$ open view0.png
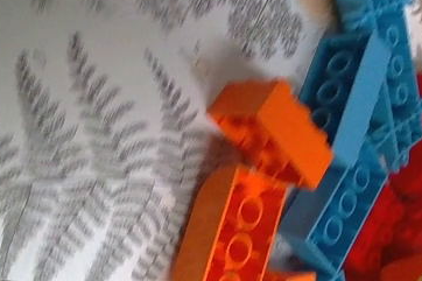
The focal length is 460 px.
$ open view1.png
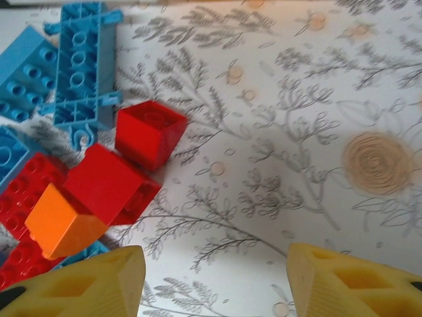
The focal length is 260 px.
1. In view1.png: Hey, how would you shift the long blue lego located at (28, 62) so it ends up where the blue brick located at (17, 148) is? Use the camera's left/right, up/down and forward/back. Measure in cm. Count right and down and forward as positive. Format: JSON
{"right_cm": -0.5, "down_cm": 5.8, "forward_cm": -0.3}
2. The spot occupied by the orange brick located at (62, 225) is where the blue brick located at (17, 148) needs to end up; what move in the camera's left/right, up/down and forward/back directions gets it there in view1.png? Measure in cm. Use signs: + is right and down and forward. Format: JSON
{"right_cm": 4.9, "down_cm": 4.4, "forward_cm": -3.2}
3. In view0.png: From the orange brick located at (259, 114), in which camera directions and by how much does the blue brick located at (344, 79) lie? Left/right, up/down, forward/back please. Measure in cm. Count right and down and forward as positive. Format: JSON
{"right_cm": 4.7, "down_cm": -1.9, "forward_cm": 5.0}
